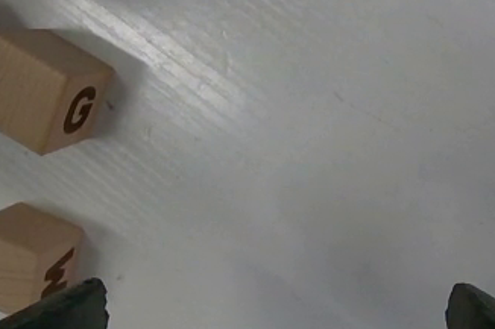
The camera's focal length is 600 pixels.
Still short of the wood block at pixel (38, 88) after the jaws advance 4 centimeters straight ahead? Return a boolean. true
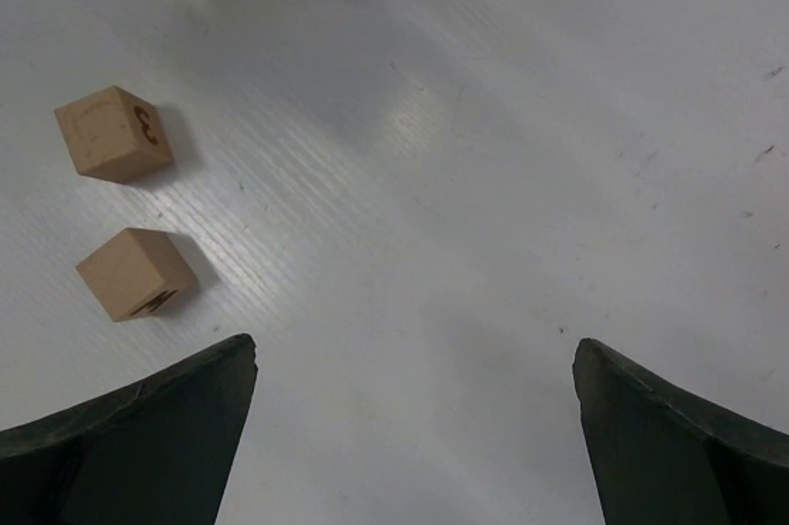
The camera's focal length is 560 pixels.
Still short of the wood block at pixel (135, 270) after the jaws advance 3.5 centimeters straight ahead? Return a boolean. true
